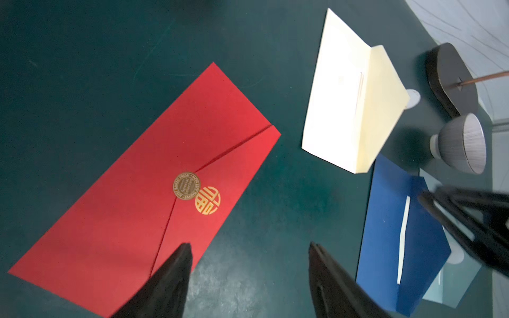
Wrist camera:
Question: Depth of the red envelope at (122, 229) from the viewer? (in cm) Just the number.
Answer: 14.7

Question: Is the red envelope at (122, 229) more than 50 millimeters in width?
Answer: Yes.

